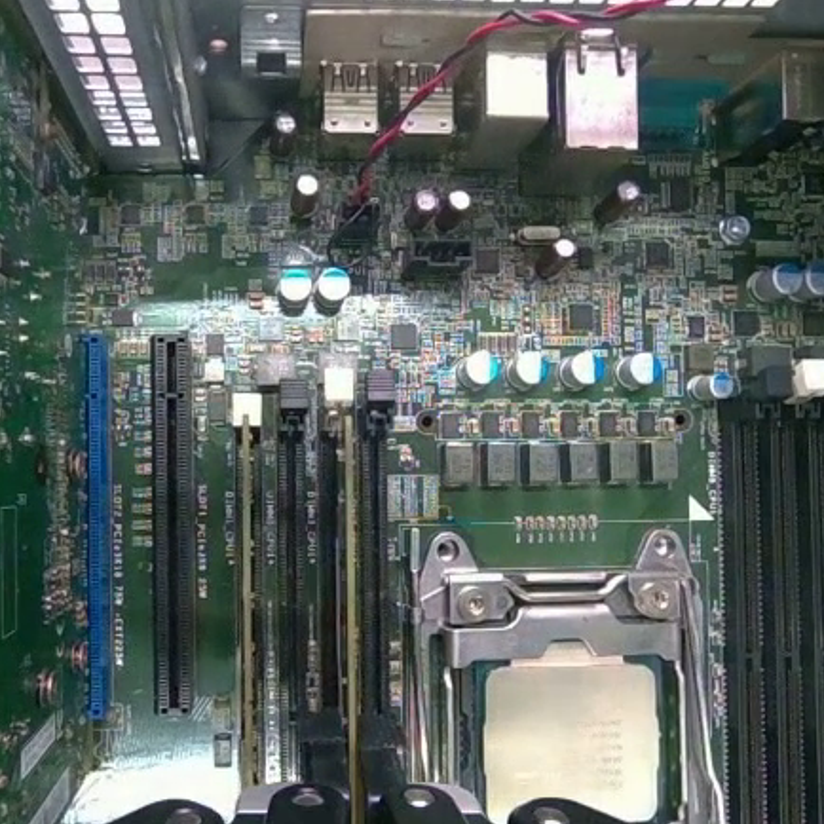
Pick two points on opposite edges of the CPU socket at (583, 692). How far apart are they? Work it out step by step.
Actual span ≈ 7.5 cm
Opposite edges: (406, 694), (706, 691)
Span in pixels = √((706 - 406)² + (694 - 691)²) = 300 px
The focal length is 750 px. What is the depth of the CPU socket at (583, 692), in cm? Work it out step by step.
Distance = focal length · actual span / span in pixels = 750 · 7.5 / 300 = 18.8 cm
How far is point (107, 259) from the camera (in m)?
0.187
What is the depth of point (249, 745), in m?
0.179
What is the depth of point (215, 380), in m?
0.186
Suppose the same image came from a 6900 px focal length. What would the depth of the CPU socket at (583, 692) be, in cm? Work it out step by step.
Distance = focal length · actual span / span in pixels = 6900 · 7.5 / 300 = 172.5 cm
